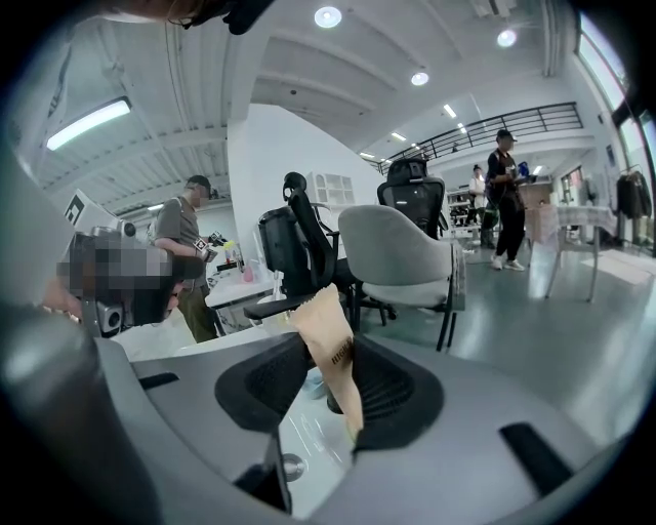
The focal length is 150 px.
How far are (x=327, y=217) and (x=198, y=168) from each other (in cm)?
310.4

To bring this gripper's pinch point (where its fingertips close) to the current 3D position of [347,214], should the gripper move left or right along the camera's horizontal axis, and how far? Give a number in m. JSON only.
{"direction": "right", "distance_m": 0.065}

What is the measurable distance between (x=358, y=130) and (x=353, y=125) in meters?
0.314

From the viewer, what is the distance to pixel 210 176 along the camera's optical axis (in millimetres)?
2803

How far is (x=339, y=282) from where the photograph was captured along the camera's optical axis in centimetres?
94.5

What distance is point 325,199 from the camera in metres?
2.735

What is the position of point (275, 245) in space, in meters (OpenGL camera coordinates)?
(-0.512, 0.132, -1.402)

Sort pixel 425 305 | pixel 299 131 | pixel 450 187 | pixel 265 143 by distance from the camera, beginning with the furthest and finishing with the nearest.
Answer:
pixel 450 187
pixel 299 131
pixel 265 143
pixel 425 305

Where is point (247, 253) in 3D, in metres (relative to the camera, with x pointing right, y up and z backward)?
(-0.938, 0.067, -1.644)

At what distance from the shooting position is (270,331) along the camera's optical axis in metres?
0.378

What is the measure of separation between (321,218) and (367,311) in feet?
3.198

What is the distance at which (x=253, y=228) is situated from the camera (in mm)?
1641

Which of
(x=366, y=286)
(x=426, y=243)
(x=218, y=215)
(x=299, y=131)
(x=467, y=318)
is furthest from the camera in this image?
(x=218, y=215)

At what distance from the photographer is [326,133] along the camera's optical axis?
2903 millimetres

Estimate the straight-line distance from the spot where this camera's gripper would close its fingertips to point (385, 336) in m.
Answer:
0.981

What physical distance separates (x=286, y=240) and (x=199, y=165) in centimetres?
292.0

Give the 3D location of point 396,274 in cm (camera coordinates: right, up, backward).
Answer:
(21.0, -4.6, -46.6)

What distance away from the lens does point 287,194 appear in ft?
3.341

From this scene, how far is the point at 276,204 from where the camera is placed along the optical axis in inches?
87.51

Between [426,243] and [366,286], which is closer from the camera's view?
[426,243]

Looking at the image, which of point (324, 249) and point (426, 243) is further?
point (324, 249)

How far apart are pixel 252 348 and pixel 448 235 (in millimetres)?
5990

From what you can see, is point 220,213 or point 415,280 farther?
point 220,213

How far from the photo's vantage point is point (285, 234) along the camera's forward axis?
1.344m

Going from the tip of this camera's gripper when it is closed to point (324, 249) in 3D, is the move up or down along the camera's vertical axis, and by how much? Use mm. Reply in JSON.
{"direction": "up", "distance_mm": 113}

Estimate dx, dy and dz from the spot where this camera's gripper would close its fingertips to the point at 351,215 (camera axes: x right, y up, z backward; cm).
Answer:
(7.4, 19.1, -36.7)

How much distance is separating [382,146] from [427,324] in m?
7.873
